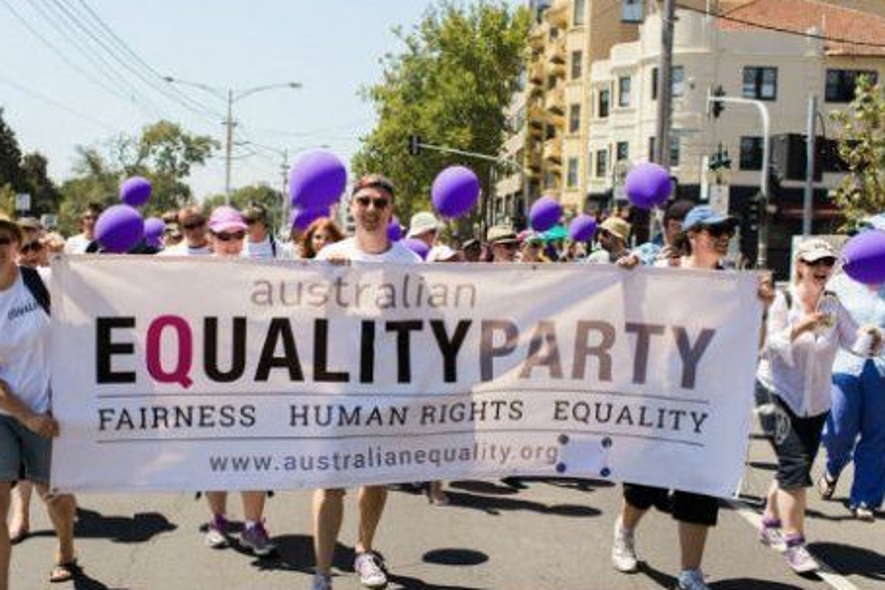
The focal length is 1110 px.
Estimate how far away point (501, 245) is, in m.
8.477
